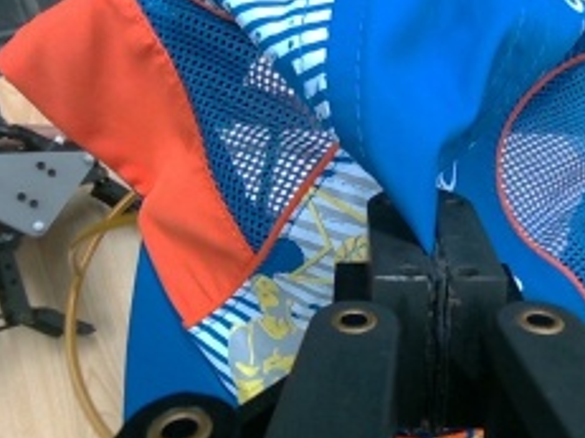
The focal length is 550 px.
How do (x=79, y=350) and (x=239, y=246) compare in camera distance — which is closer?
(x=239, y=246)

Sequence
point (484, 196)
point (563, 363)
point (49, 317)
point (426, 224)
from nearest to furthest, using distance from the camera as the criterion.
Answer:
point (563, 363), point (426, 224), point (484, 196), point (49, 317)

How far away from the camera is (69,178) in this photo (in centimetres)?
34.3

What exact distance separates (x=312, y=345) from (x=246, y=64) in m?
0.076

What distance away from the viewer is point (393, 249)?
88mm

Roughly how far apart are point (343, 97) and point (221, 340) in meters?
0.069

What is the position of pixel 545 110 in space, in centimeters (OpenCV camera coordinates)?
(6.1, -2.6, 12.6)

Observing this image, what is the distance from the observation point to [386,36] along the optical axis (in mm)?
99

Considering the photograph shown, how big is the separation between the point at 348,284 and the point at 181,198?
62 millimetres

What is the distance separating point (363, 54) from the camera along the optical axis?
97 mm

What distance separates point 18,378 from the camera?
399mm

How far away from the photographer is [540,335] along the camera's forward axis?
0.213ft

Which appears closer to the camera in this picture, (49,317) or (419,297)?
(419,297)

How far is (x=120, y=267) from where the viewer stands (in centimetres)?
43.9

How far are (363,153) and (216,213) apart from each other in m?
0.052

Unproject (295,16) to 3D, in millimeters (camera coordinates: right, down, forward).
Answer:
(1, -38, 103)

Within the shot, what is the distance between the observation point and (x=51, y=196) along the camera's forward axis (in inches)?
13.16
